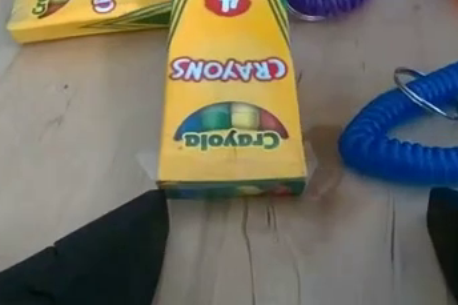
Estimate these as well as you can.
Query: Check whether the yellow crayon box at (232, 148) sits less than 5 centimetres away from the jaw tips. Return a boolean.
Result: True
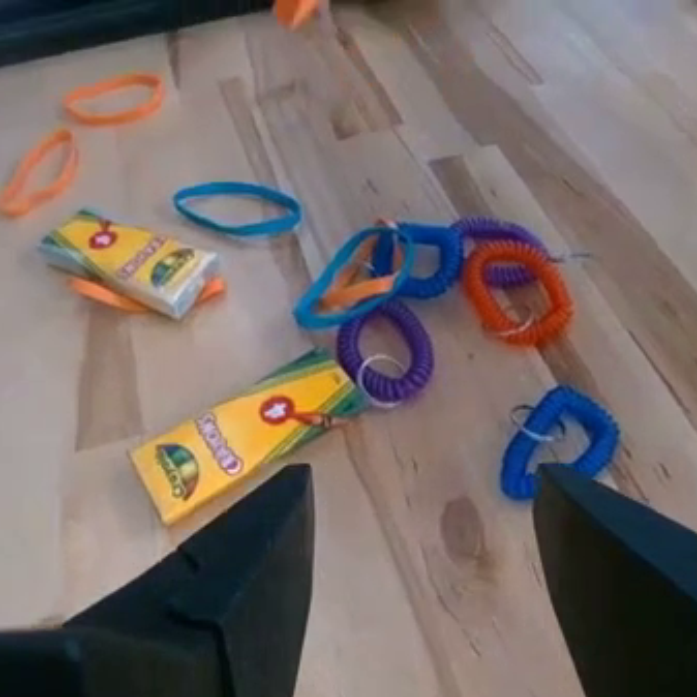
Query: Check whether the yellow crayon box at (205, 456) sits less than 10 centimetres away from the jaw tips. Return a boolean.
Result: False
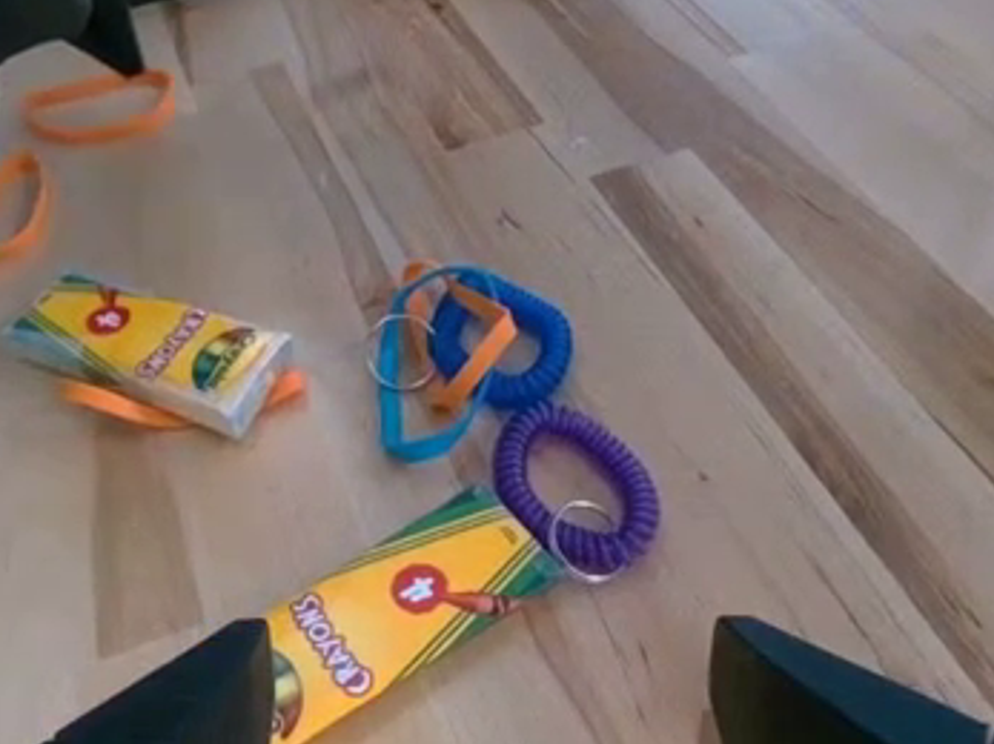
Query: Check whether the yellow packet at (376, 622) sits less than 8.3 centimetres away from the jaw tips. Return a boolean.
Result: False
